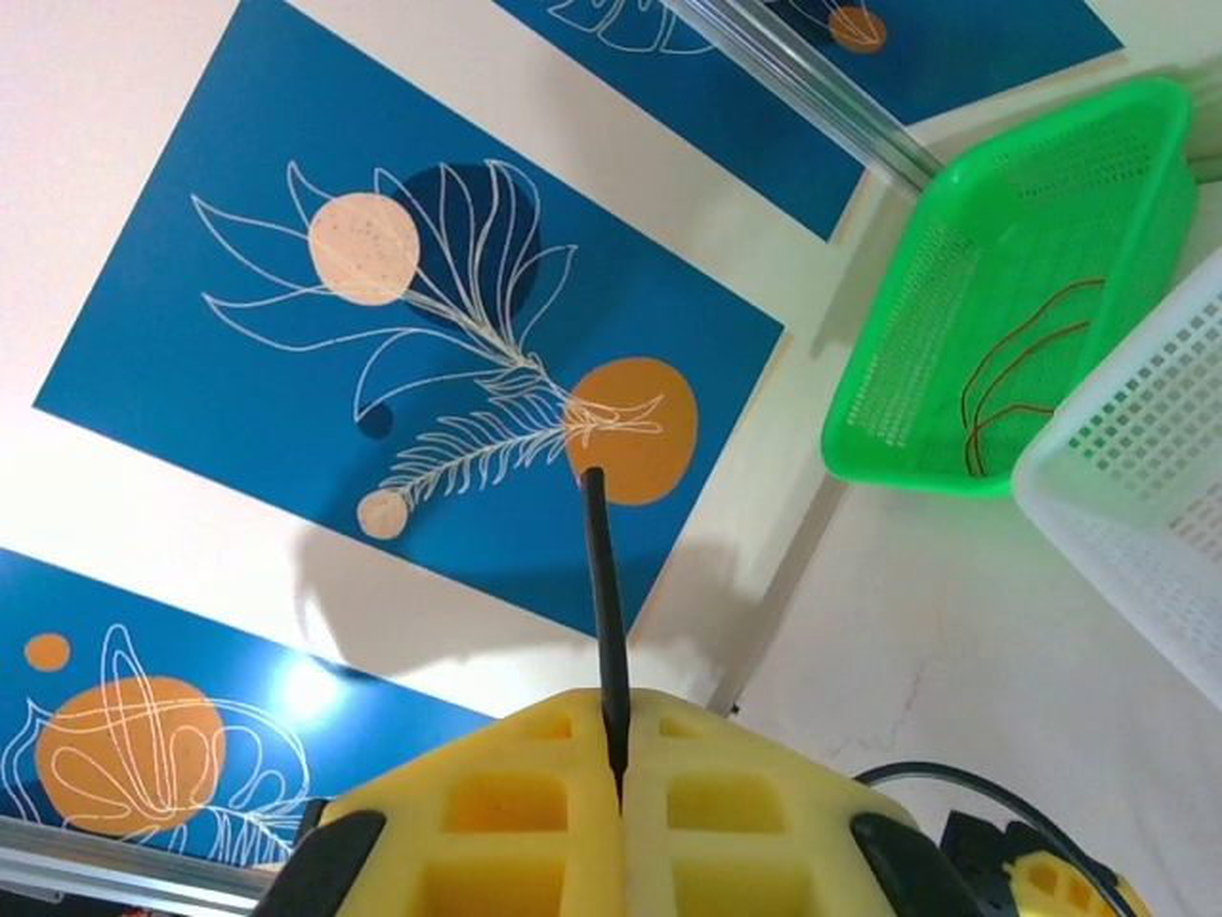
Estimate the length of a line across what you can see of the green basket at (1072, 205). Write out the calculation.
True size ≈ 36.9 cm
Edges: (936, 489), (1106, 92)
Apparent size = √((1106 - 936)² + (489 - 92)²) = 432 px
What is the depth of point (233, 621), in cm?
71.6
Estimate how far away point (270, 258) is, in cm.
67.6
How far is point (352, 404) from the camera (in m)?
0.720
